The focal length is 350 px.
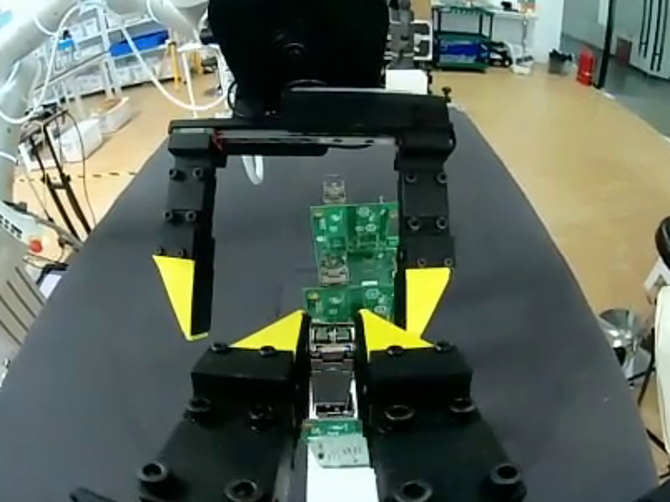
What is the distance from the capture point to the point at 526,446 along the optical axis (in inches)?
8.96

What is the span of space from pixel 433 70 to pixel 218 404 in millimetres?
3930

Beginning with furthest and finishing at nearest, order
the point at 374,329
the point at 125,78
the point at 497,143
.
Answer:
the point at 125,78 > the point at 497,143 > the point at 374,329

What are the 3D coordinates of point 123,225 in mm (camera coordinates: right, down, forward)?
(-330, -27, 480)

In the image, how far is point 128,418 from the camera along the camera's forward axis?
0.866 feet

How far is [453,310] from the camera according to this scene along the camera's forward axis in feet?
1.134

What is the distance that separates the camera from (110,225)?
480 mm

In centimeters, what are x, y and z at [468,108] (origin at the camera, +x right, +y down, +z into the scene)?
(108.9, -112.8, 254.2)

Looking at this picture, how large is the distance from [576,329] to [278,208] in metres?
0.409

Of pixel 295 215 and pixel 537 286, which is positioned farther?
pixel 295 215

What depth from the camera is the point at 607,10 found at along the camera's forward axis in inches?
95.76

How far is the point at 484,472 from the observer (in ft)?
0.191

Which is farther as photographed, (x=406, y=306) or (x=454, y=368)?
(x=406, y=306)

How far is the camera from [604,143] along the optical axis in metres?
2.042

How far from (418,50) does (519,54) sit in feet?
5.110

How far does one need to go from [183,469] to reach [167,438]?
0.851 ft

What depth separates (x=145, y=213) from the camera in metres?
0.499

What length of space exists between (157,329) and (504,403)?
1.144ft

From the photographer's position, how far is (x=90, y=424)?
25.0 centimetres

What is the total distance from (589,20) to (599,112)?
1.642m

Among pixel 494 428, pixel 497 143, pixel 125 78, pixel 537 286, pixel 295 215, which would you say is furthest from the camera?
pixel 125 78

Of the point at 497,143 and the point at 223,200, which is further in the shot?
the point at 497,143

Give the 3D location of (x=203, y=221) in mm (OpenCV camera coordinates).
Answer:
(-61, -12, 155)
